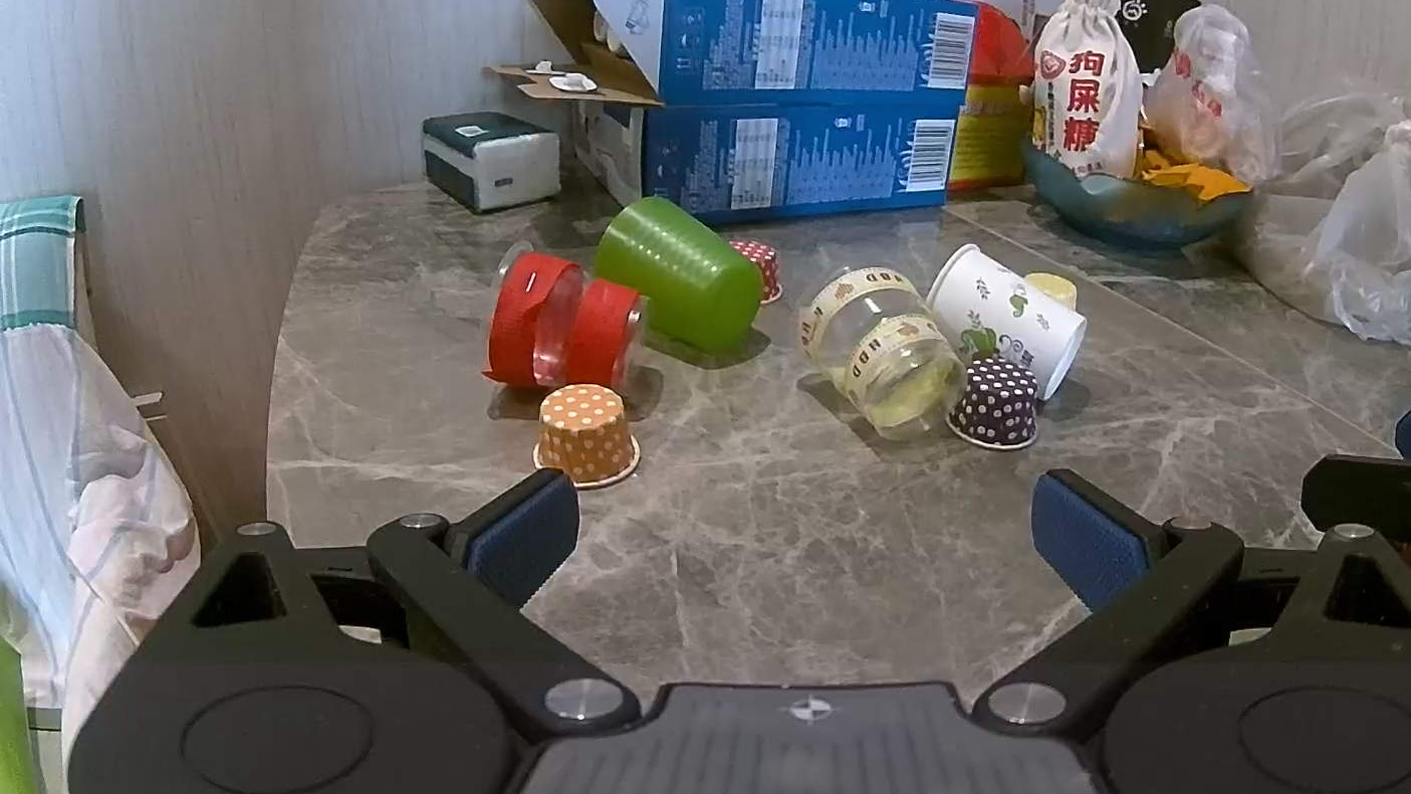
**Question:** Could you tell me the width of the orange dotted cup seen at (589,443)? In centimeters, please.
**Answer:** Best guess: 4 cm.

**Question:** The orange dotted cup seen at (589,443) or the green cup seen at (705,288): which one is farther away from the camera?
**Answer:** Looks like the green cup.

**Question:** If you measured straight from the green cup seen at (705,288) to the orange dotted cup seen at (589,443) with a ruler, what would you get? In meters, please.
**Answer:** ~0.12 m

